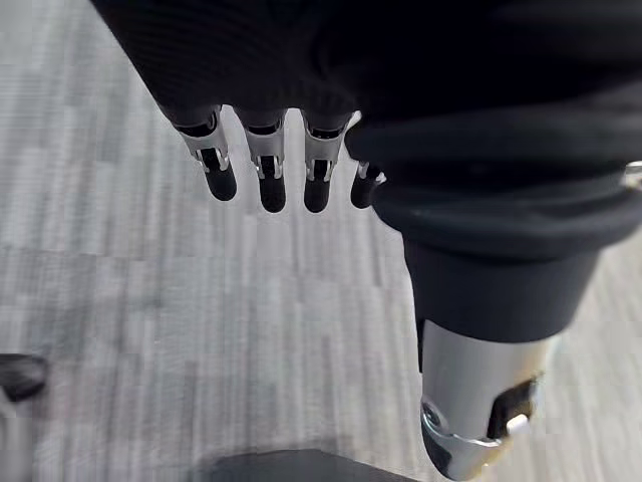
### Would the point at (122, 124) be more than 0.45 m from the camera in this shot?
yes

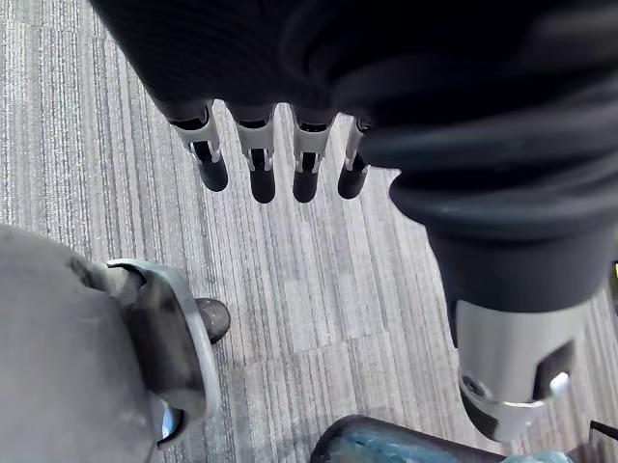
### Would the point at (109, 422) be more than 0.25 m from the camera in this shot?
no

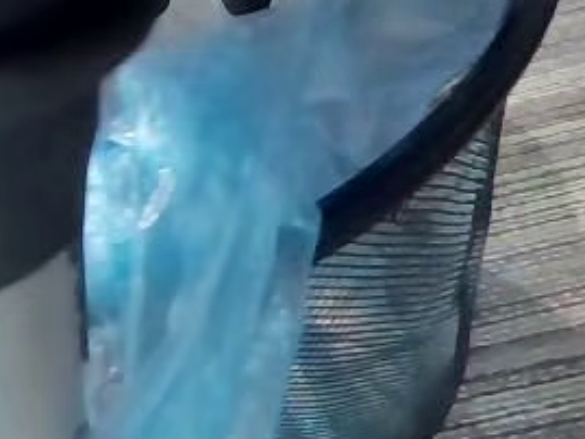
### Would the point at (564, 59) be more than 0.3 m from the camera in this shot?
yes

